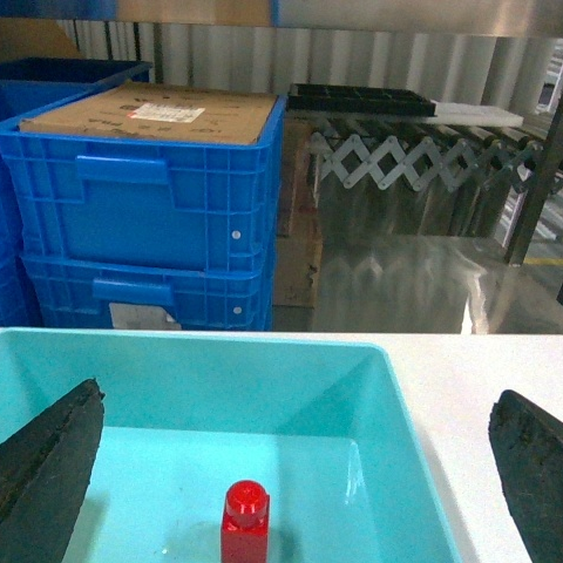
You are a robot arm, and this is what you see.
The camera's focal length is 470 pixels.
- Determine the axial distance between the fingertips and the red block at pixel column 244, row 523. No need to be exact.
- 0.10m ahead.
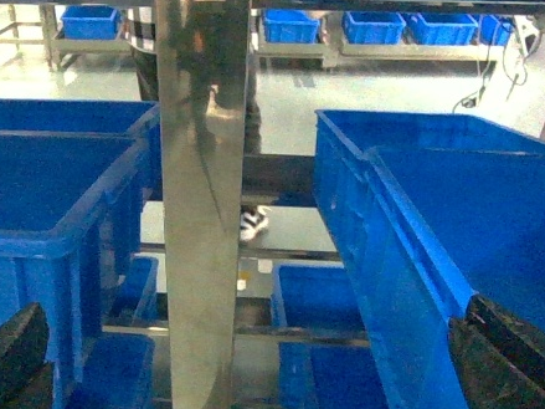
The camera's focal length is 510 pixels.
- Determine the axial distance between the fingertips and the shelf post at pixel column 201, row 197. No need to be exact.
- 0.13m ahead.
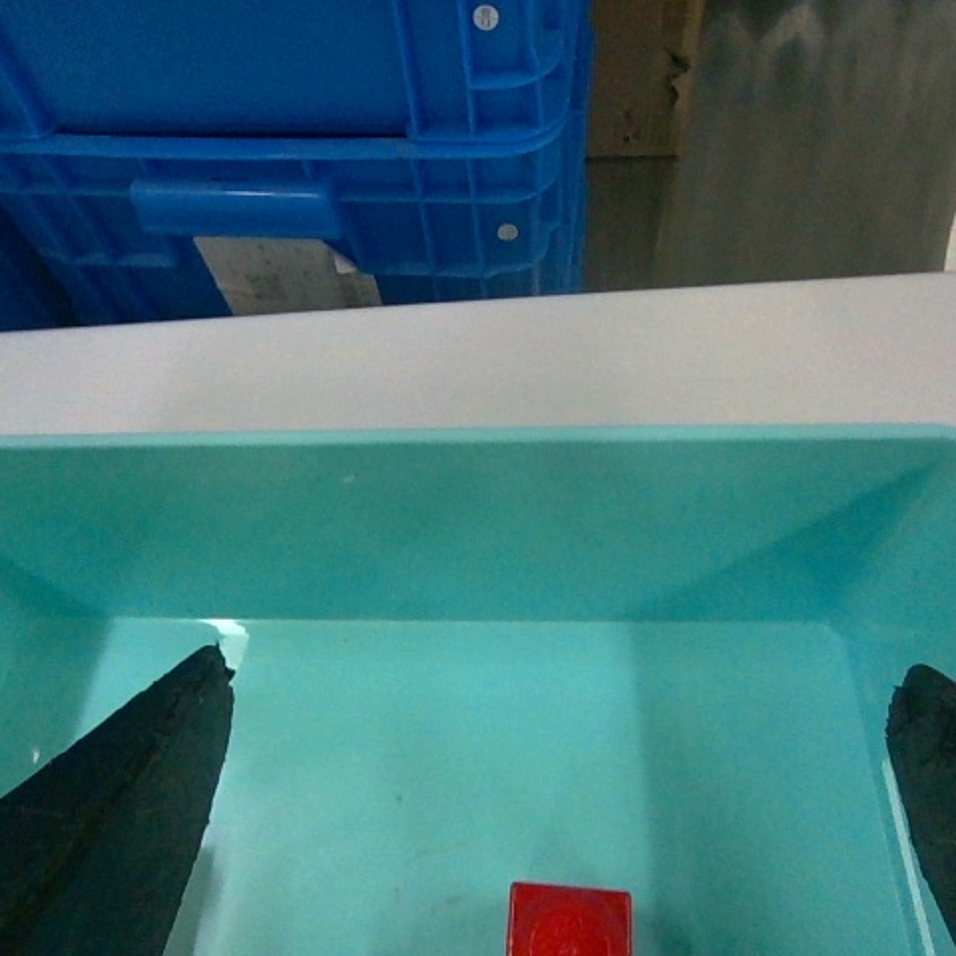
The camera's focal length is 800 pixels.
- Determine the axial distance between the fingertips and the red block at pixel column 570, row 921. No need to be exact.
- 0.03m ahead.
